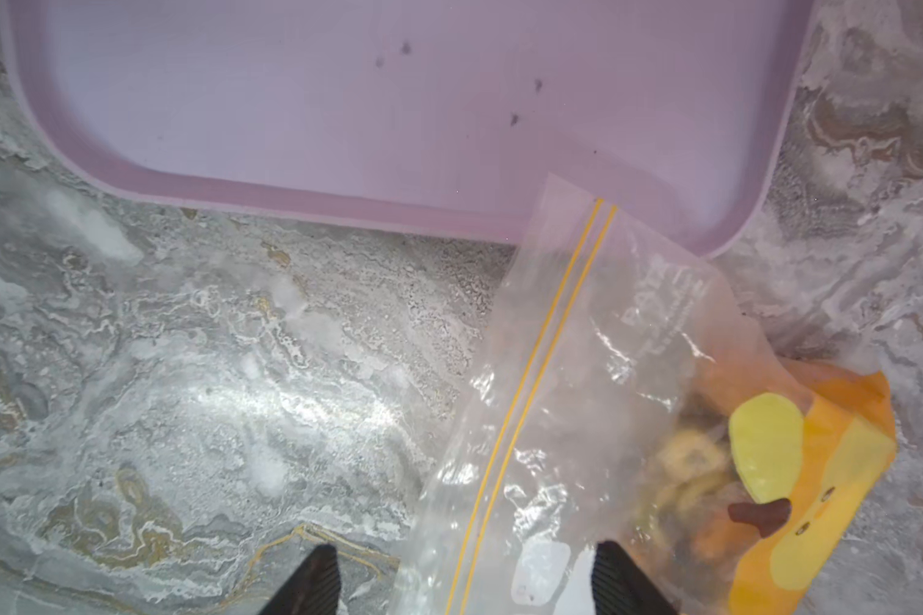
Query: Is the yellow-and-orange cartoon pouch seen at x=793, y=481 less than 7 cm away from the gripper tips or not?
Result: No.
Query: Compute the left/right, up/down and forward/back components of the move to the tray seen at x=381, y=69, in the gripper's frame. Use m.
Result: The TCP reaches the tray seen at x=381, y=69 after a tool-frame translation of 0.030 m left, 0.101 m up and 0.110 m forward.
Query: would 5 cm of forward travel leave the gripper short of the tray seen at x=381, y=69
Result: Yes.
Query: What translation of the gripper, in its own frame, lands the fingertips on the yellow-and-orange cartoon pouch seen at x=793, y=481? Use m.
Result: The gripper should go 0.130 m right, 0.033 m down and 0.059 m forward.
